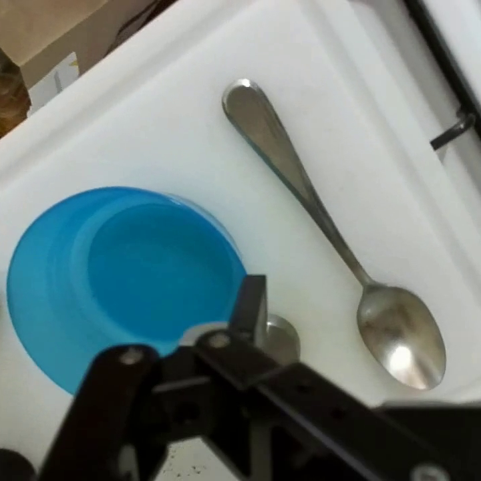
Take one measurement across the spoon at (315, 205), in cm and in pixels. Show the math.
Actual size ≈ 19.3 cm
Endpoints: (233, 82), (436, 385)
Size in the image = √((436 − 233)² + (385 − 82)²) = 365 px
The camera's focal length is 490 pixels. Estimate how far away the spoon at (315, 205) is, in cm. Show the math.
Depth = focal length × actual size ÷ size in the image = 490 × 19.3 ÷ 365 = 25.9 cm
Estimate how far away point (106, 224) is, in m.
0.269
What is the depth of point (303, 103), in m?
0.252
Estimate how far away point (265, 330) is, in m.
0.150
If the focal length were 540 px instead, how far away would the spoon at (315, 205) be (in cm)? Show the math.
Depth = focal length × actual size ÷ size in the image = 540 × 19.3 ÷ 365 = 28.6 cm
